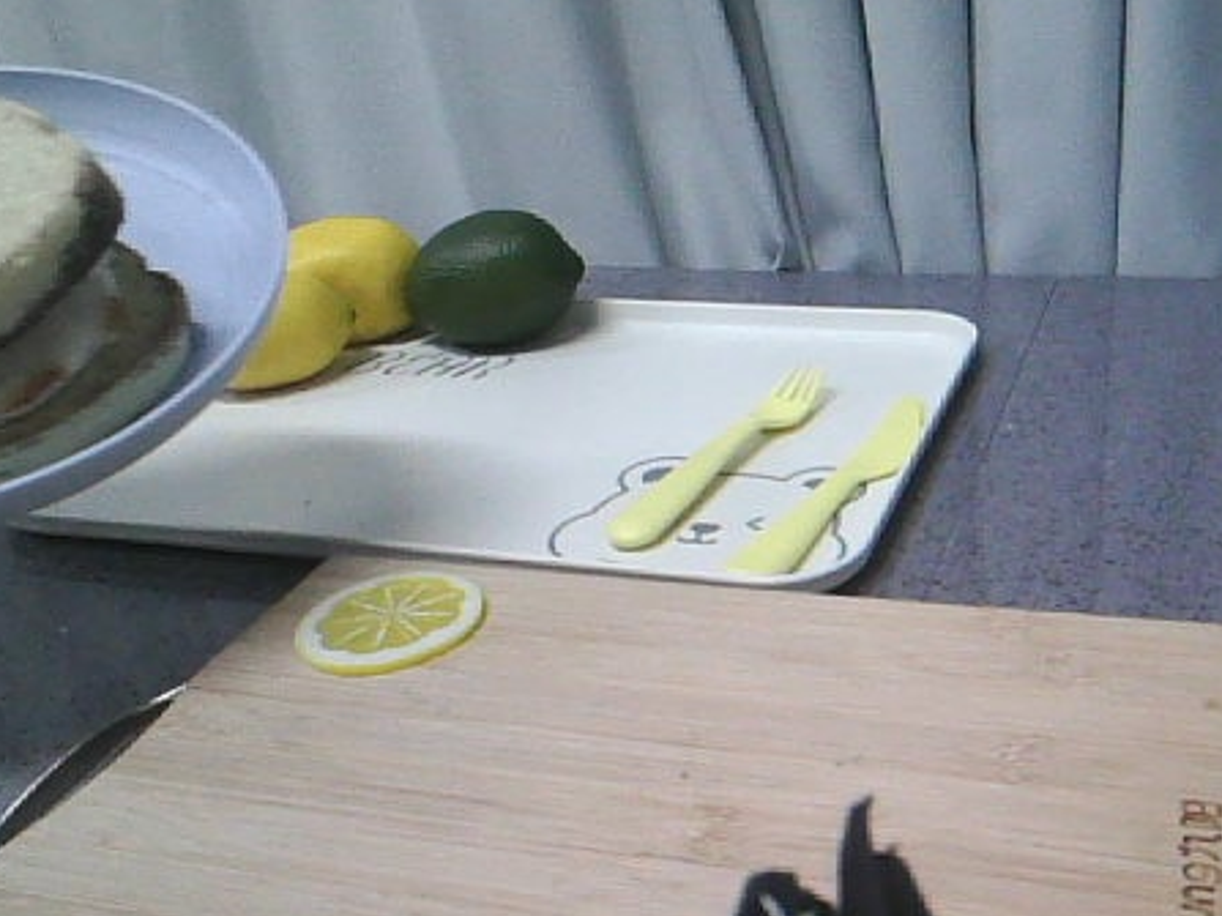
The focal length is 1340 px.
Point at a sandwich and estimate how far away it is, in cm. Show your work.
Pixel: (64, 332)
Edge pixels: (64, 132), (64, 455)
Size in pixels = 455 − 132 = 323 px
Physical size ≈ 9.8 cm
Distance = focal length × physical size / size in pixels = 1340 × 9.8 / 323 = 40.7 cm
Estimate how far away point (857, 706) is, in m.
0.384
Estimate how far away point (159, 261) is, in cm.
44.9
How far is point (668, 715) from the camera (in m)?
0.388
